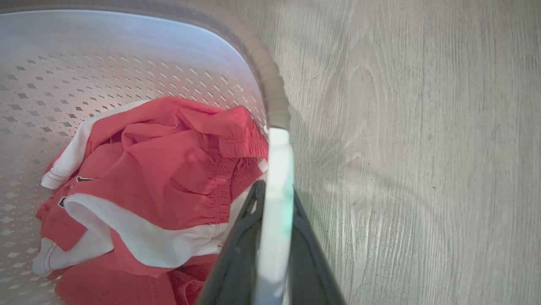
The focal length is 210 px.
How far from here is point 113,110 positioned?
0.198m

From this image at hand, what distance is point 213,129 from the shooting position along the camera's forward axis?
172 mm

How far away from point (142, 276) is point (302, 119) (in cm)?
22.0

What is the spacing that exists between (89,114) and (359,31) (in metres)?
0.323

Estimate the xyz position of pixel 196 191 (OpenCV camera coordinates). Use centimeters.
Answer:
(-6.3, 3.5, 18.0)

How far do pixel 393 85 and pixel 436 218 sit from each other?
155 millimetres

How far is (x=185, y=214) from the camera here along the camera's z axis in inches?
6.78

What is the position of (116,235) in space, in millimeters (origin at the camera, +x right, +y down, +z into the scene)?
(-109, 60, 145)

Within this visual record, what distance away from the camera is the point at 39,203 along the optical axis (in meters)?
0.206

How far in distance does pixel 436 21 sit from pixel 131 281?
1.387 feet

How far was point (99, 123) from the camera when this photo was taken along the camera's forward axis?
0.635 ft

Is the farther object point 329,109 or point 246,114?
point 329,109

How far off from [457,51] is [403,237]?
228 mm

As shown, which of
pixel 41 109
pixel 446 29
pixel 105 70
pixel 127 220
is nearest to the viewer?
pixel 127 220

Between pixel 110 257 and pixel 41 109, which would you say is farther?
pixel 41 109

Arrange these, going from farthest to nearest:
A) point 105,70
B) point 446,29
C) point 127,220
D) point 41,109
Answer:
point 446,29, point 41,109, point 105,70, point 127,220

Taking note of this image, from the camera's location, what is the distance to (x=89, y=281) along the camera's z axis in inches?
6.51

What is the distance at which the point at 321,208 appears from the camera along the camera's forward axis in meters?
0.238

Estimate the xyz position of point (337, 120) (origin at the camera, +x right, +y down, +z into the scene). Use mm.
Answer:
(82, -38, 249)

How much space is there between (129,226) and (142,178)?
3.7cm

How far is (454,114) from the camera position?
9.08 inches

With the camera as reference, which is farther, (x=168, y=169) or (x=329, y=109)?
(x=329, y=109)

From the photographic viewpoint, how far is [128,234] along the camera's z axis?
0.142 m
